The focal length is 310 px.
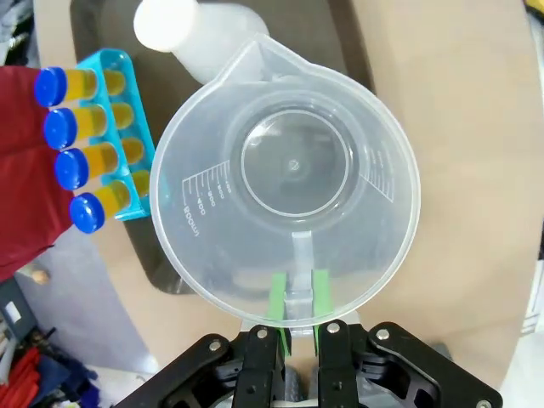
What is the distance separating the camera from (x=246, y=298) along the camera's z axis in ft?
0.389

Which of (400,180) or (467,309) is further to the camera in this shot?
(467,309)

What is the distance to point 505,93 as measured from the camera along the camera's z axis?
0.809 ft

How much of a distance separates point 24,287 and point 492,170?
2.821 m

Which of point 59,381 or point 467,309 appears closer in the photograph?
point 467,309

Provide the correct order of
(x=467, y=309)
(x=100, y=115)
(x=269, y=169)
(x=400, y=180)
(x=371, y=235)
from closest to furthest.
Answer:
(x=400, y=180)
(x=371, y=235)
(x=269, y=169)
(x=100, y=115)
(x=467, y=309)

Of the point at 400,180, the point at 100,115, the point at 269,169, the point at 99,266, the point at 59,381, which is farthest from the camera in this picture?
the point at 59,381

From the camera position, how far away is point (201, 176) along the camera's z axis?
0.446 feet

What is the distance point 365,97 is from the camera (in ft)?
0.304

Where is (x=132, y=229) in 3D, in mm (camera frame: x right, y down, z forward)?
(-162, 24, 326)

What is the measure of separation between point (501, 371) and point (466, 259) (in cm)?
29.3

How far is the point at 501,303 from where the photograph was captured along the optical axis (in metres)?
0.334

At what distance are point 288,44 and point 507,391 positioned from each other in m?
1.791

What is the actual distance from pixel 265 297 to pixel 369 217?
0.062 m

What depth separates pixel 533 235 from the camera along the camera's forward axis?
0.969ft

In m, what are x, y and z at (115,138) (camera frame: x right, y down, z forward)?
(-0.148, -0.065, 0.256)

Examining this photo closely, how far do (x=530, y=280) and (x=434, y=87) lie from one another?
30.3 cm

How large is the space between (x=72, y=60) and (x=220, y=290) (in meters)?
0.357

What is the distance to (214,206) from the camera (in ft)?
0.483

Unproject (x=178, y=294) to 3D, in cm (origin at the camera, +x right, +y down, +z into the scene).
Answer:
(-11.6, 10.3, 35.1)

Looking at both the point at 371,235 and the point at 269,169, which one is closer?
the point at 371,235

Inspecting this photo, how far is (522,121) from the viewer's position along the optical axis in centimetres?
25.3

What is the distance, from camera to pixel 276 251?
6.34 inches
